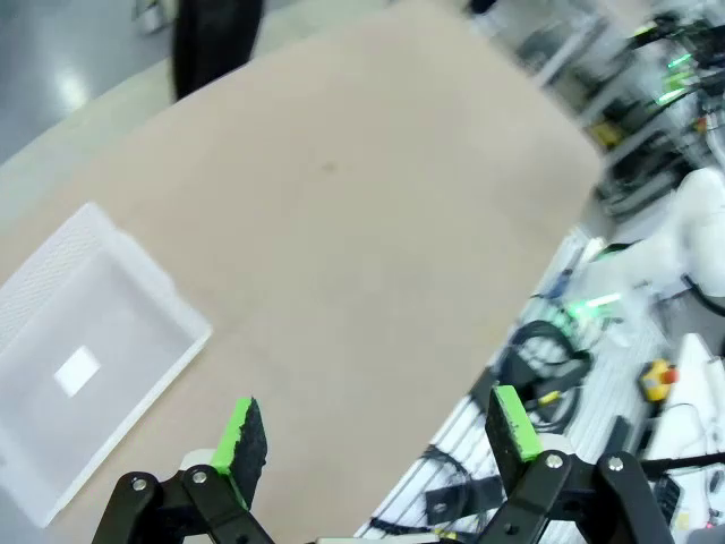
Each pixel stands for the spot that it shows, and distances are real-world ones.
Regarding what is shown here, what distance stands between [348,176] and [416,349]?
0.260 m

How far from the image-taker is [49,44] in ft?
4.801

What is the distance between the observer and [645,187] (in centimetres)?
178.6

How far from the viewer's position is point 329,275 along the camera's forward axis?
1.701ft

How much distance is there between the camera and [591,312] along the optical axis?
79.8 centimetres

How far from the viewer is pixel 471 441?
2.131 ft

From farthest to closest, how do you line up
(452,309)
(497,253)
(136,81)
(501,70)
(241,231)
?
(136,81)
(501,70)
(497,253)
(452,309)
(241,231)

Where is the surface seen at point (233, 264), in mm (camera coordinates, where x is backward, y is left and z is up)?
(-487, 157, 16)

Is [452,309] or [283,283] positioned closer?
[283,283]

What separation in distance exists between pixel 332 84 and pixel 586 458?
2.840 ft

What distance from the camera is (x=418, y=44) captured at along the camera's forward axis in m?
0.731

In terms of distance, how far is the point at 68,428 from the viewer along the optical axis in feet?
1.178

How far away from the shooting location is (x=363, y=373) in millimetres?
490

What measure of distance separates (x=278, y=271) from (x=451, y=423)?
388 millimetres

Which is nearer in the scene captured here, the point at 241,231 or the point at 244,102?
the point at 241,231

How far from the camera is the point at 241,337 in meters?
0.461

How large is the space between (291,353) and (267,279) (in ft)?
0.311

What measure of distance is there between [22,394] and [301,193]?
0.453m

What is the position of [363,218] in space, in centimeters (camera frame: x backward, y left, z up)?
(-56.0, -0.1, 8.2)

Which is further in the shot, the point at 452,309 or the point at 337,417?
the point at 452,309

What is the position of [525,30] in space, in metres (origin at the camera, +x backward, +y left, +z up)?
(-2.529, -1.227, 1.867)

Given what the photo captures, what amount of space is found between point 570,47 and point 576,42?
0.040m

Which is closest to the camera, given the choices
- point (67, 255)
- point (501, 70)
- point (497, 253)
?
point (67, 255)
